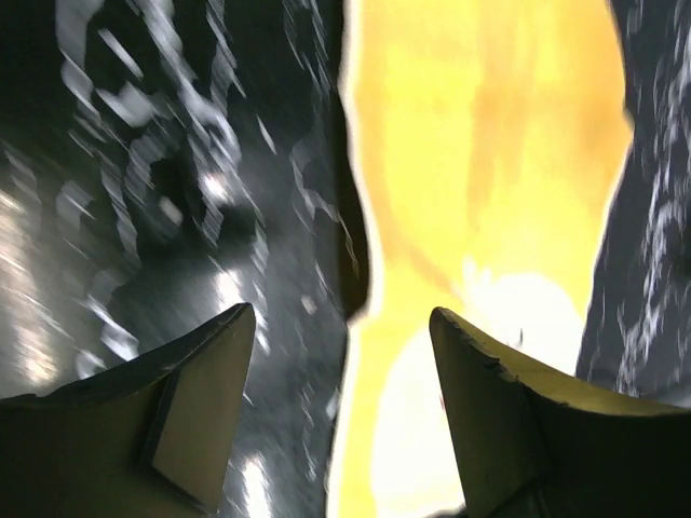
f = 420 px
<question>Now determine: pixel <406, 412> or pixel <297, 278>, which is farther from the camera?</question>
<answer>pixel <406, 412></answer>
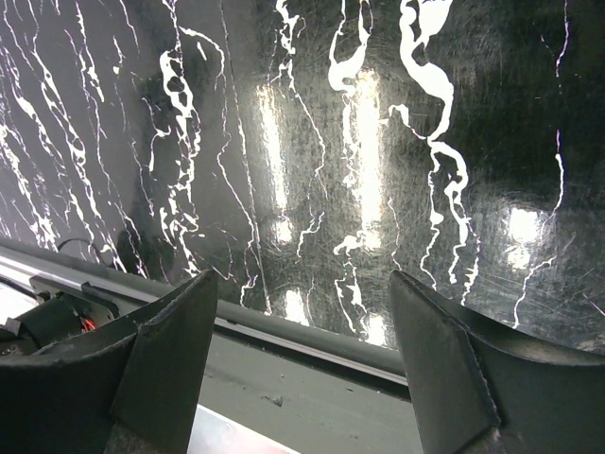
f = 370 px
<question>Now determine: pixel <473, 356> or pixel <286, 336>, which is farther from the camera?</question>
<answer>pixel <286, 336></answer>
